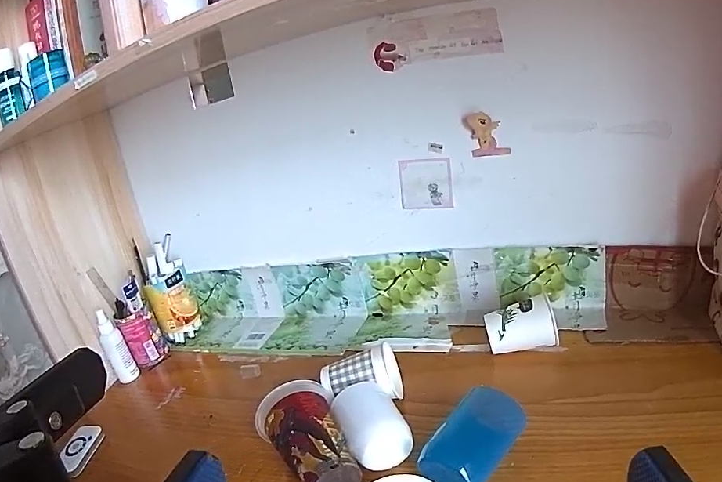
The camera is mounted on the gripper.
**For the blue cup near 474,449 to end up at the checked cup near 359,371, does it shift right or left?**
left

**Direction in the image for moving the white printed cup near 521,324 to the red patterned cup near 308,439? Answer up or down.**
down

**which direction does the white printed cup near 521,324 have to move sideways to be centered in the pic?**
left

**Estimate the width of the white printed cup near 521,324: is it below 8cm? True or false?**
True.

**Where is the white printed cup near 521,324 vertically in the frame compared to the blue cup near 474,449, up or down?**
up

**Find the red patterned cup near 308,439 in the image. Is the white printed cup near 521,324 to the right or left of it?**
right

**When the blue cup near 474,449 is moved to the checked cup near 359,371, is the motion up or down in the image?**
up

